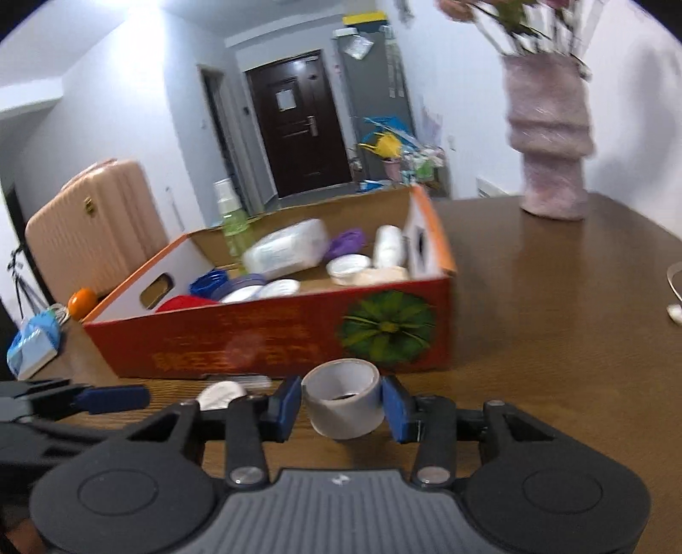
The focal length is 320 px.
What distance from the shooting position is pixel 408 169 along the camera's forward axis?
189.5 cm

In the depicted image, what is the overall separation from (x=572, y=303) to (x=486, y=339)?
9.6 cm

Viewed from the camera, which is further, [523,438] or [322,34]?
[322,34]

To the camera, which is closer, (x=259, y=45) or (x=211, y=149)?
(x=211, y=149)

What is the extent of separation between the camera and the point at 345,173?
444.1 centimetres

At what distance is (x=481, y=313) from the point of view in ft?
0.792

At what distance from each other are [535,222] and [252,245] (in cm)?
38.1

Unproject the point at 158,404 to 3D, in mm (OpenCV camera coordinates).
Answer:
(-154, 83, 226)

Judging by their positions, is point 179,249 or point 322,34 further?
point 322,34

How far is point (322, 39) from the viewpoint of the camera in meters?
3.301

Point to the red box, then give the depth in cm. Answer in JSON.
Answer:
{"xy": [272, 337], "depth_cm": 19.7}

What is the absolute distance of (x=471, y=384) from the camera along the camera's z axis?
0.605 feet

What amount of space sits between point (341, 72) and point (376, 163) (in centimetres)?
94.0

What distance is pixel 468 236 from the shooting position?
0.369m

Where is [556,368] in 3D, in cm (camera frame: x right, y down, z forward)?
(14.2, 4.1, 17.3)

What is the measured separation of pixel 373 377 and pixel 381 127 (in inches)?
104.39

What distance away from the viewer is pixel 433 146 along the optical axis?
194.0cm

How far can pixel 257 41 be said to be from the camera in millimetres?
3285
